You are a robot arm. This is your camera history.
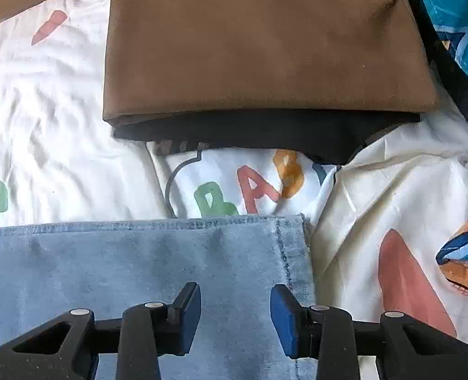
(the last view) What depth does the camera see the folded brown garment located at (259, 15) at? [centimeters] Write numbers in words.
twenty-five centimetres

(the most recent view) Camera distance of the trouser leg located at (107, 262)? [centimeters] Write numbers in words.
twenty-five centimetres

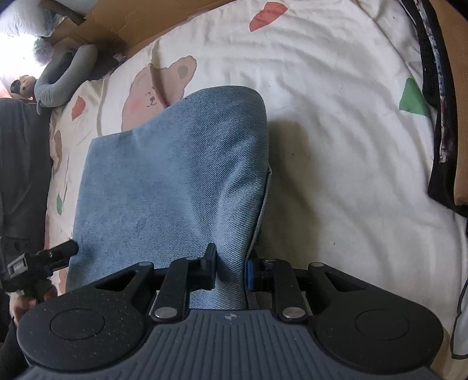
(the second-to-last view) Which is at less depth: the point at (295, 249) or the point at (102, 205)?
the point at (295, 249)

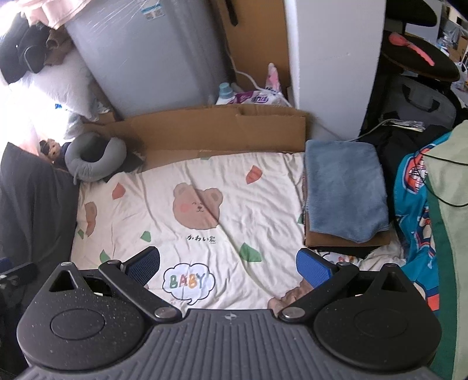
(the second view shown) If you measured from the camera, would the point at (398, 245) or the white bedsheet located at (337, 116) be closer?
the point at (398, 245)

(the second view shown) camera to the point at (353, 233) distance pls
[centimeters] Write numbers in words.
fourteen centimetres

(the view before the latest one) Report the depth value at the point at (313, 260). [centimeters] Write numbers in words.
fifteen centimetres

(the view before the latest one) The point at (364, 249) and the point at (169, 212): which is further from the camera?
the point at (169, 212)

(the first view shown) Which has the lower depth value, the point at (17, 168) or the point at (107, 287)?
the point at (107, 287)

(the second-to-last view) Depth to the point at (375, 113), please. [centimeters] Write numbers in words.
fourteen centimetres

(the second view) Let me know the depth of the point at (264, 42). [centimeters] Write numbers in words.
twenty-two centimetres

